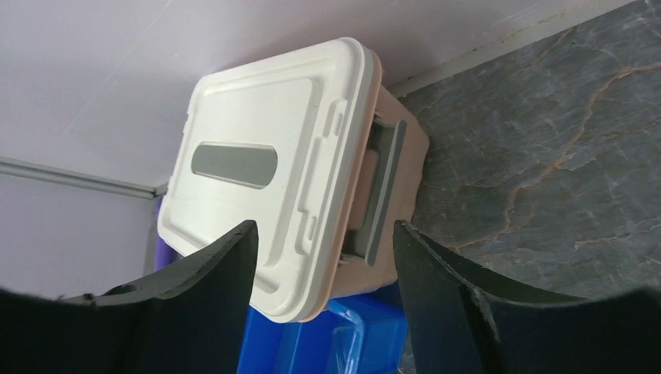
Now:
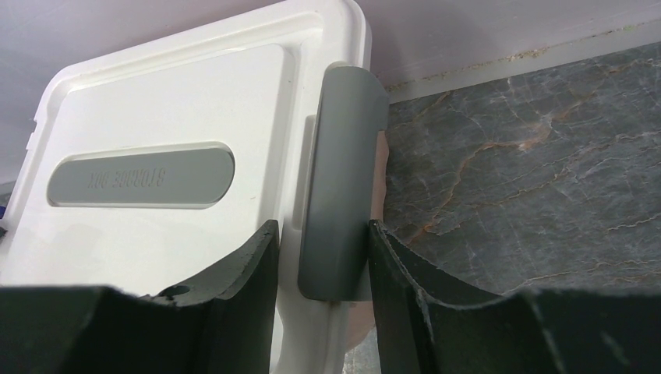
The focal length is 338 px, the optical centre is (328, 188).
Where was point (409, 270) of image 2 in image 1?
on the gripper
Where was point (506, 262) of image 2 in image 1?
[656, 188]
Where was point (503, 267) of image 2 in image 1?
[653, 193]
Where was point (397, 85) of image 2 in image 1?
[511, 34]
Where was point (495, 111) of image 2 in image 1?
[631, 35]
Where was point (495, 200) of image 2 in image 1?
[637, 127]
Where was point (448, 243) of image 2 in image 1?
[583, 176]
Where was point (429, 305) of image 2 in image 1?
on the gripper
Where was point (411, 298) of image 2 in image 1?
on the gripper
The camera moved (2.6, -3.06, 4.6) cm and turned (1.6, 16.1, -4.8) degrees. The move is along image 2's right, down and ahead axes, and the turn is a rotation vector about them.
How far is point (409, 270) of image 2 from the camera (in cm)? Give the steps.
Same point in image 1: it moves with the camera, so can't triangulate
Estimated depth ≈ 8.8 cm
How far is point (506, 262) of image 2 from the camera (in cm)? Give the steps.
Same point in image 1: (656, 188)
Lens distortion: small
Corrected for the turn = (656, 188) rotated by (-1.6, -16.1, 4.8) degrees = (507, 215)
Disparity in y = 215 - 262 = -47 px
Pixels from centre = 215 - 188 = 27 px
Depth = (focal length * move down - pixels from centre * move ahead) / disparity = (338 * (-3.06) - 27 * 4.6) / (-47) = (-1034.28 - 124.2) / (-47) = -1158.48 / (-47) = 24.6 cm
